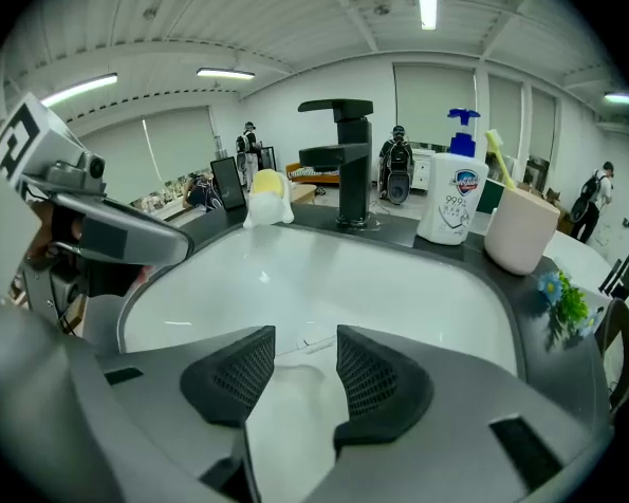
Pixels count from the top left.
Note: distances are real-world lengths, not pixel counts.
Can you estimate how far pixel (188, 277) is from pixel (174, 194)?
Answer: That's roughly 449.3 centimeters.
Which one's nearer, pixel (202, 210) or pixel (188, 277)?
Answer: Pixel (188, 277) is nearer the lens.
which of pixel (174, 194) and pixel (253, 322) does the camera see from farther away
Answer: Looks like pixel (174, 194).
